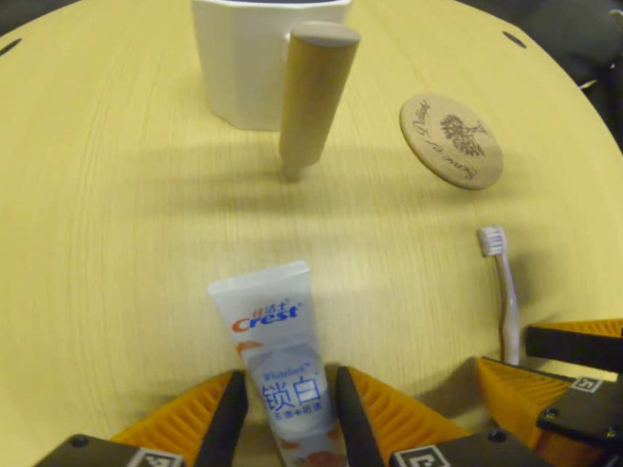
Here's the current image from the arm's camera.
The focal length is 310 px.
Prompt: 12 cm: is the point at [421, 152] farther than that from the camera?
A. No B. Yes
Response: B.

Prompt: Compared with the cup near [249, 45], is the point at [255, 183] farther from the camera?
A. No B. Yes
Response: B.

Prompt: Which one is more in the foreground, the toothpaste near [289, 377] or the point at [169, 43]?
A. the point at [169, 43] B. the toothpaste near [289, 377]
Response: B.

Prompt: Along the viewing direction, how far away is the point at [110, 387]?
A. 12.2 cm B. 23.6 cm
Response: A.

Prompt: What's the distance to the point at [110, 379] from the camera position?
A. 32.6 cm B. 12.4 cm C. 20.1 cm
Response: B.

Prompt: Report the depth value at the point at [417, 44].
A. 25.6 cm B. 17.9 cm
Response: A.

